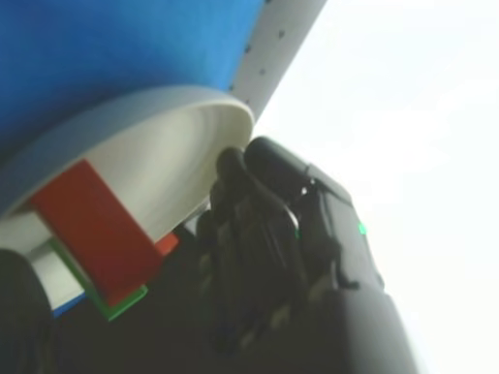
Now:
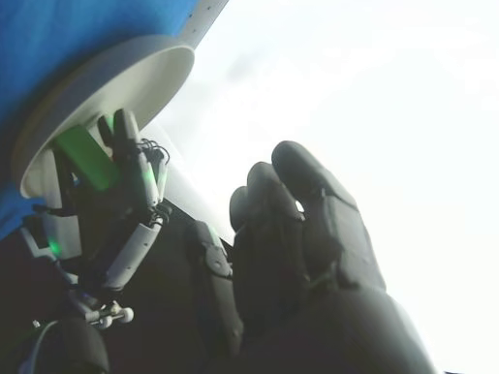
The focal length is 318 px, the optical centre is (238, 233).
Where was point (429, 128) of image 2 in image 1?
out of view
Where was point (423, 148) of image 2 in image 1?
out of view
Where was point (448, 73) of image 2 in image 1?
out of view
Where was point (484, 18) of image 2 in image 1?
out of view
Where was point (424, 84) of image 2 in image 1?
out of view
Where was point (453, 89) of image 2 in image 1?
out of view
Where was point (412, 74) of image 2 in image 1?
out of view
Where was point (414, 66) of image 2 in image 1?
out of view
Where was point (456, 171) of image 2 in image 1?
out of view
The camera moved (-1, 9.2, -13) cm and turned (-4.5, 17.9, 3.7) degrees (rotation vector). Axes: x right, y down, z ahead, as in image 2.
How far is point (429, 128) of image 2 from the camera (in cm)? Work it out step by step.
In image 1: out of view, so can't triangulate
Depth by eye ≈ 37.5 cm
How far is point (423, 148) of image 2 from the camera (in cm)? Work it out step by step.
In image 1: out of view, so can't triangulate
Depth by eye ≈ 39.3 cm
